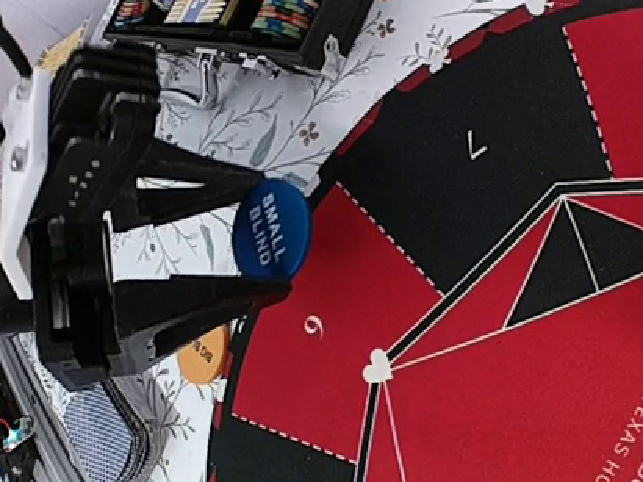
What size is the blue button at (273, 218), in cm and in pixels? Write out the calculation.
Real span ≈ 4.3 cm
Endpoints: (273, 180), (273, 277)
Span in pixels = 277 - 180 = 97 px
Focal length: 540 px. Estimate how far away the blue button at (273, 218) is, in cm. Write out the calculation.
Depth = focal length × real span / span in pixels = 540 × 4.3 / 97 = 23.9 cm
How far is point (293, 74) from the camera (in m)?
0.321
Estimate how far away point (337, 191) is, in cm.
27.7
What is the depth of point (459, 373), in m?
0.214
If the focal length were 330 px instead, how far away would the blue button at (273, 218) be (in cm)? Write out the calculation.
Depth = focal length × real span / span in pixels = 330 × 4.3 / 97 = 14.6 cm
